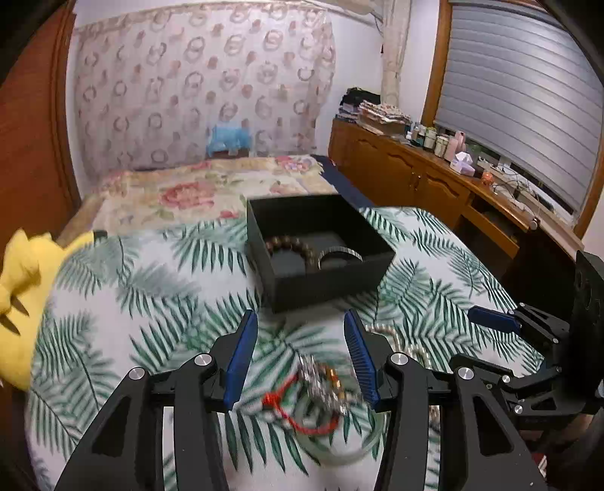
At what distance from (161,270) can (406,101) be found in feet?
7.318

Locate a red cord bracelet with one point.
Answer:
(299, 413)

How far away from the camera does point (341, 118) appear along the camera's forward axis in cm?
192.3

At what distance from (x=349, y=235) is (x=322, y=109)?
2109mm

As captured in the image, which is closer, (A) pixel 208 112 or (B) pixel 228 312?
(B) pixel 228 312

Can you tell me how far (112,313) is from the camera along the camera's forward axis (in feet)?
0.591

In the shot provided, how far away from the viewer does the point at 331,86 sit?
5.724 ft

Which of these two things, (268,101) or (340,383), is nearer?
(340,383)

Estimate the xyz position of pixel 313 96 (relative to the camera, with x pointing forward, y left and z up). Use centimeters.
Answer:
(172.6, -10.4, 144.2)

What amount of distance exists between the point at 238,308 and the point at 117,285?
155 millimetres

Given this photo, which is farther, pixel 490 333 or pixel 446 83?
pixel 446 83

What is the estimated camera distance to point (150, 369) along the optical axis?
0.499ft

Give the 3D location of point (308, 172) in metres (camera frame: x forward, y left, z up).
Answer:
(1.284, -0.036, 0.488)

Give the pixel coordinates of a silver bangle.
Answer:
[340, 258]

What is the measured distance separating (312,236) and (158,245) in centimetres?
21.2

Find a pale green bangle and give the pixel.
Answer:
(340, 447)

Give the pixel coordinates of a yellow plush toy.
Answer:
(22, 298)

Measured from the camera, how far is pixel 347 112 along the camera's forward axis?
1.841 m

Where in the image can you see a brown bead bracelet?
(291, 245)

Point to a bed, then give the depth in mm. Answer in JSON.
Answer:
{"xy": [197, 193], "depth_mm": 962}

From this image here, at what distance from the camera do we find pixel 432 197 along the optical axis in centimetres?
121.8

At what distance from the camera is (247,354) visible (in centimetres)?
9.5

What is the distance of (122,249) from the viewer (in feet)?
0.815
